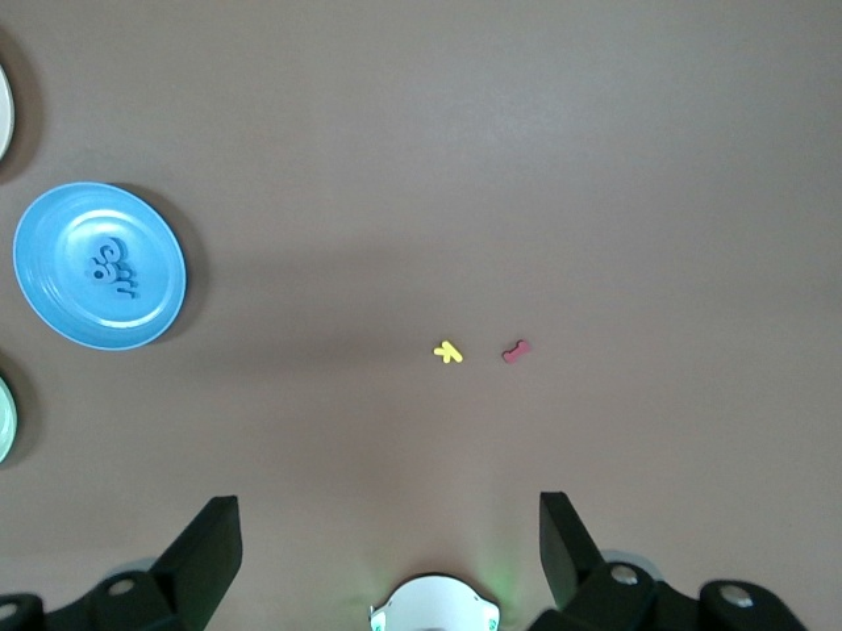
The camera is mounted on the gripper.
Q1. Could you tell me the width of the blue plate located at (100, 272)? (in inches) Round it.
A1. 8 in

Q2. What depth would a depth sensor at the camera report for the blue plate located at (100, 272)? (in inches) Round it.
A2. 24 in

